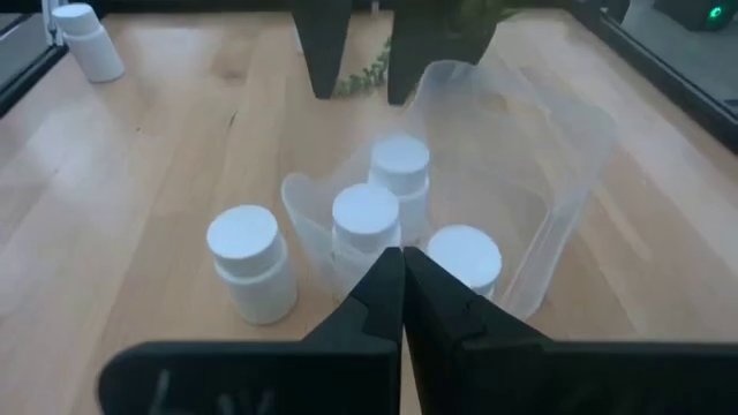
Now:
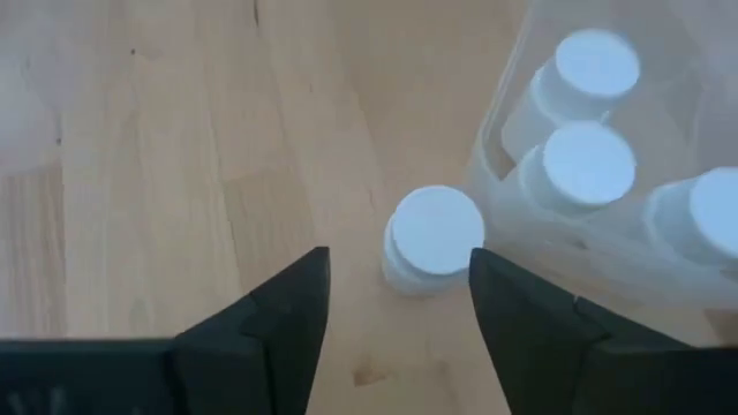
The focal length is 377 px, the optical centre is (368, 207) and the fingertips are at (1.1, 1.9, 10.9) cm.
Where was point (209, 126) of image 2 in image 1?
[161, 179]
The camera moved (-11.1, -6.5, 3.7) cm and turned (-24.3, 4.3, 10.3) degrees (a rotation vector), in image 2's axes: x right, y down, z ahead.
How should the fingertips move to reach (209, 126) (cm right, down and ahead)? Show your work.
Same point in image 1: (161, 179)
Lens distortion: small
Corrected for the turn = (161, 179) rotated by (24.3, -4.3, -10.3) degrees = (78, 47)
Disparity in x = 78 - 209 = -131 px
Pixels from centre = 78 - 368 = -290 px
Depth = (focal length · move right - pixels from centre · move ahead) / disparity = (377 · (-11.1) - (-290) · 3.7) / (-131) = (-4184.7 - (-1073)) / (-131) = -3111.7 / (-131) = 23.8 cm
Right of the camera ≈ -10.1 cm
Down from the camera ≈ -5.2 cm
From the fingertips = (right, down, depth) - fingertips = (-10.1, -5.2, 23.8) - (1.1, 1.9, 10.9) = (-11.2, -7.1, 12.9) cm
Is that point where the fingertips would close? no
